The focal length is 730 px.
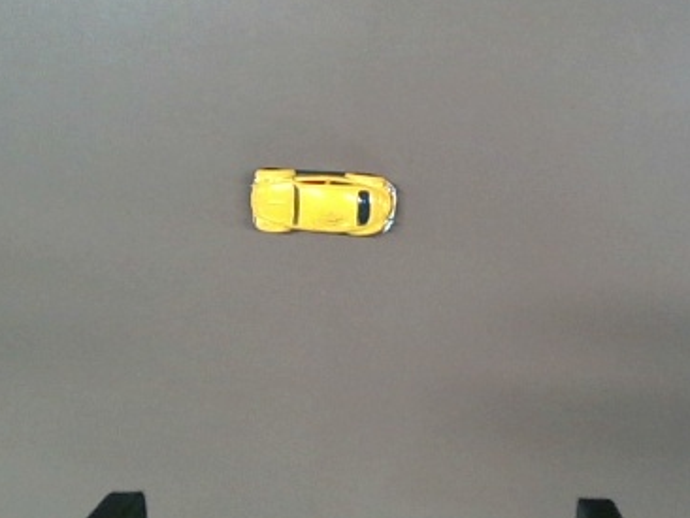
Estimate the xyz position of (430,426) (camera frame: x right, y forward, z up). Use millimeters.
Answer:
(72, 605, -139)

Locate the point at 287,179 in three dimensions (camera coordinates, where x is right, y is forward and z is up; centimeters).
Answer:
(-4.1, 54.7, 5.9)

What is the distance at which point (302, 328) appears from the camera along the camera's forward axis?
597mm

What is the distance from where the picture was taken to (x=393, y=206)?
55.5cm

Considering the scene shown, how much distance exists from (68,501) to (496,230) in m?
0.430

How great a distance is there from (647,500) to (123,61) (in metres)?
0.554

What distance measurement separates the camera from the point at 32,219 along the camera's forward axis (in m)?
0.596

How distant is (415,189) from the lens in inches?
22.21

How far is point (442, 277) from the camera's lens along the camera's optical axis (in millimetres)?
577

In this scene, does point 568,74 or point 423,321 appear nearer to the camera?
point 568,74

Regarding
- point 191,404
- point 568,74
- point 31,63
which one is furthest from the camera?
point 191,404

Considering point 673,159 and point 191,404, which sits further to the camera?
point 191,404

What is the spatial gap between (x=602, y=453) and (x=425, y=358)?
17.1cm

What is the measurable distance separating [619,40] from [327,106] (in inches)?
8.86

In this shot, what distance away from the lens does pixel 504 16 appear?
1.736 ft

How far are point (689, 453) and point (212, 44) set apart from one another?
1.663 feet

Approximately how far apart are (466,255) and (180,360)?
0.815 feet

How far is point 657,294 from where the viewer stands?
56.3cm

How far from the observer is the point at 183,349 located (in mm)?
609

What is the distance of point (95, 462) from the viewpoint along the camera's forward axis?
2.094ft

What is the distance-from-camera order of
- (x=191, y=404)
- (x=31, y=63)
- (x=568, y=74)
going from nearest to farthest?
1. (x=568, y=74)
2. (x=31, y=63)
3. (x=191, y=404)

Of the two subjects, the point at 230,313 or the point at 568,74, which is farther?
the point at 230,313

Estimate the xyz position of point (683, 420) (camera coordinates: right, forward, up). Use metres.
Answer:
(0.282, 0.584, -0.135)
